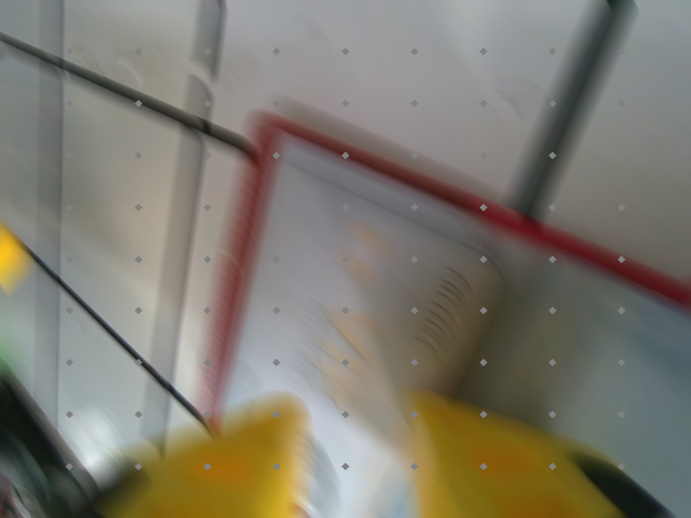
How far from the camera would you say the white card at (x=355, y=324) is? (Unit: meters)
0.095 meters.
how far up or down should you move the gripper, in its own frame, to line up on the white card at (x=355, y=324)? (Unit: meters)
0.018 meters up.
